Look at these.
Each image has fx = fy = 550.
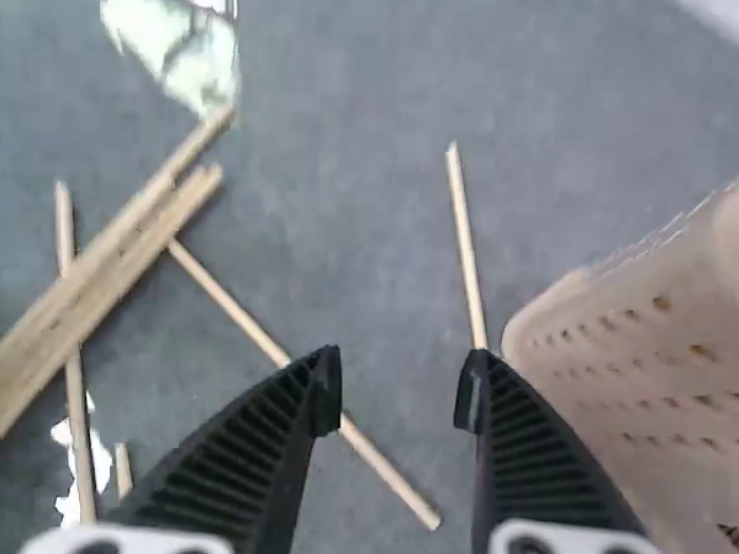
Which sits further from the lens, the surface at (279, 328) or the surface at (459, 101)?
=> surface at (459, 101)
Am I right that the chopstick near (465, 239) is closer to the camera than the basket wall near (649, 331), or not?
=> no
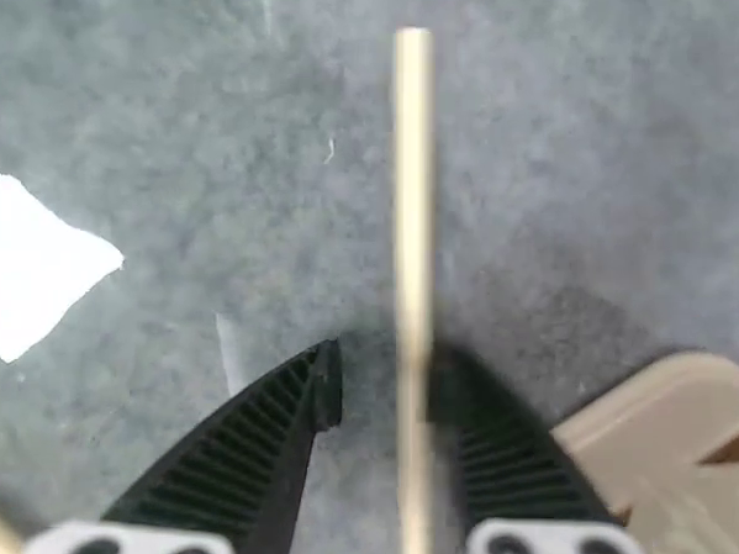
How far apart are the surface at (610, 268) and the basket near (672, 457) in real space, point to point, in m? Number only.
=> 0.042
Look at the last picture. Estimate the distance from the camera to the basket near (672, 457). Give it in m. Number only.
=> 0.107
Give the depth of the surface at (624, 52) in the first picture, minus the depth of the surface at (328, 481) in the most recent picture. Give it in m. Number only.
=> 0.202
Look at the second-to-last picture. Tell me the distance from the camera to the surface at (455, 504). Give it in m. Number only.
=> 0.253
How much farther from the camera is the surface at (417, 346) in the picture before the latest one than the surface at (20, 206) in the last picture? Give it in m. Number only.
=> 0.156
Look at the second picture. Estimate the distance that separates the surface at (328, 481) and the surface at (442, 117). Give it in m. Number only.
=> 0.086
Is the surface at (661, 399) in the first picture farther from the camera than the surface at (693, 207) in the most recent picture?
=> yes
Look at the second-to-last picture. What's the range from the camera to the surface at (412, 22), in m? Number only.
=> 0.326
